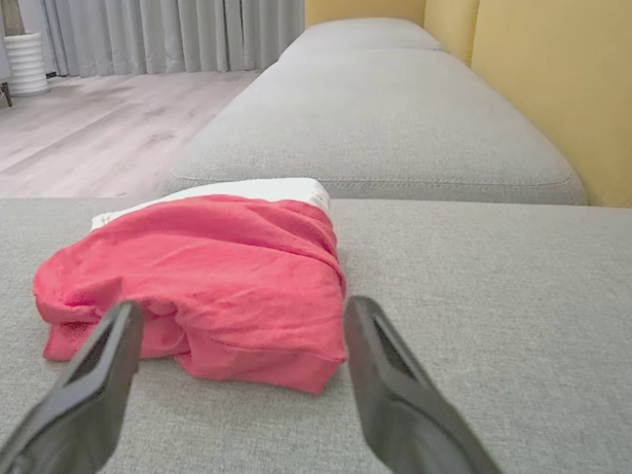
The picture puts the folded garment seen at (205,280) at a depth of 0.246 metres.
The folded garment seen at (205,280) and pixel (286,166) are 0.443 metres apart.
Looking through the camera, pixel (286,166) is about 0.673 metres away.
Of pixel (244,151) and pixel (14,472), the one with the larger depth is pixel (244,151).
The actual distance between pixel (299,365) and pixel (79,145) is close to 2.109 metres.
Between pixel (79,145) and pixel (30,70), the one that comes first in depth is pixel (79,145).
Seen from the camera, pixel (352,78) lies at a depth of 1.071 metres.
